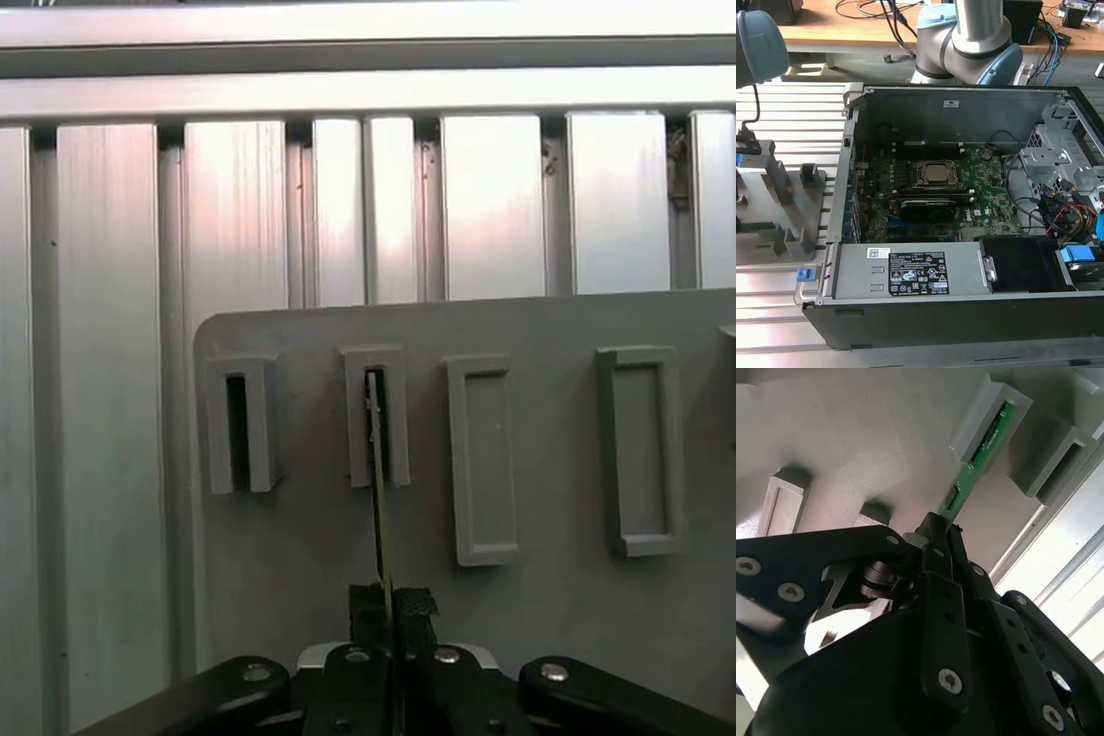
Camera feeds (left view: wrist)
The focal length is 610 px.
Has the slotted holder at x=551, y=445 got more than 30 cm of space between it and the camera? (Y/N) N
Guess how far the spot at x=151, y=561 is from the lens. Report lengths in centimetres. 18
Is the spot at x=703, y=590 less than 23 cm away from where the picture was taken? (Y/N) Y
between the spot at x=672, y=199 and the spot at x=262, y=706 which is further from camera spot at x=672, y=199
Please report the distance between the lens and the spot at x=487, y=167. Report lengths in centimetres. 19
Depth reading at the spot at x=86, y=356, in centimetres? 18
Q: distance between the spot at x=86, y=356 and the slotted holder at x=551, y=445, in centimetres? 14
